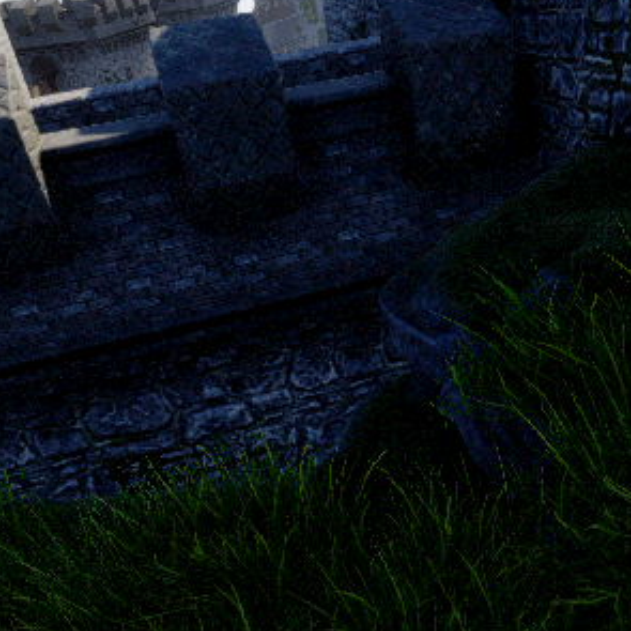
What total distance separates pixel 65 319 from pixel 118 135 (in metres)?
2.56

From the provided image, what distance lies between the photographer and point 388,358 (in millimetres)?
11735

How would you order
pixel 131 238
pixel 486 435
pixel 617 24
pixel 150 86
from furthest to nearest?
pixel 150 86 → pixel 131 238 → pixel 617 24 → pixel 486 435

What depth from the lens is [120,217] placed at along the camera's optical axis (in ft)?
30.7

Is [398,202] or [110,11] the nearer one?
[398,202]

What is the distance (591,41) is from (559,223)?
3638mm

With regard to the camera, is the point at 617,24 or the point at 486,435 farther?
the point at 617,24

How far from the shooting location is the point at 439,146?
30.9 feet

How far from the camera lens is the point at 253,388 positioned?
11.4 meters

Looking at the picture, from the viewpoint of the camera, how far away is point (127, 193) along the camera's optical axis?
30.4 ft

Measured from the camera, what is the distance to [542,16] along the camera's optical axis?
9316mm

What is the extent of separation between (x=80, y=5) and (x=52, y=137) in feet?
174

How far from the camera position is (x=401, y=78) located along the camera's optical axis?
9.39 m

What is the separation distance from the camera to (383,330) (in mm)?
11490

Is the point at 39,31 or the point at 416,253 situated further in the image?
the point at 39,31

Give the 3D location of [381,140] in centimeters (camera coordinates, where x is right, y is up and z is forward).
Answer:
(95, 231, 970)

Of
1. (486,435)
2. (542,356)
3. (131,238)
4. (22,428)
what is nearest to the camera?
(542,356)

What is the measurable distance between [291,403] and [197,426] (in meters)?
1.61

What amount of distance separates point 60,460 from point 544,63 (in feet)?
30.4

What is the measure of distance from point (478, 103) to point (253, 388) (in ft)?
18.0

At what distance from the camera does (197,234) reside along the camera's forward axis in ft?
31.7

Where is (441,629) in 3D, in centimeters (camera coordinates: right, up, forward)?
(62, -153, 311)

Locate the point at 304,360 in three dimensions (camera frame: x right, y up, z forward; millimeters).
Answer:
(-140, -804, 11388)
